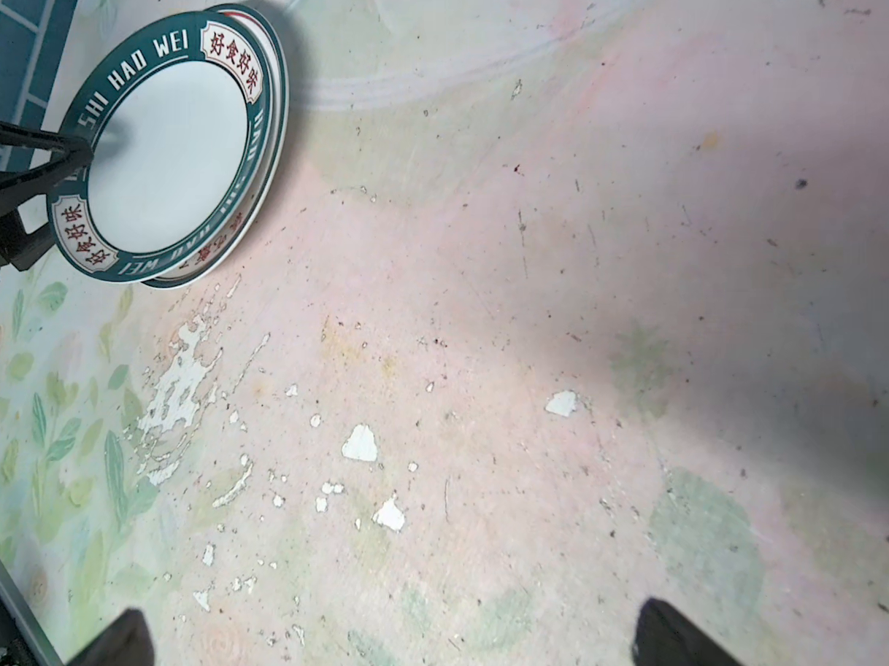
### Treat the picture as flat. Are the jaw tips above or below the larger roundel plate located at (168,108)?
below

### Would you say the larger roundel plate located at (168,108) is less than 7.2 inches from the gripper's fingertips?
nope

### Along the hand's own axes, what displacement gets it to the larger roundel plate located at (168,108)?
6.0 inches left, then 2.9 inches up, then 12.9 inches forward

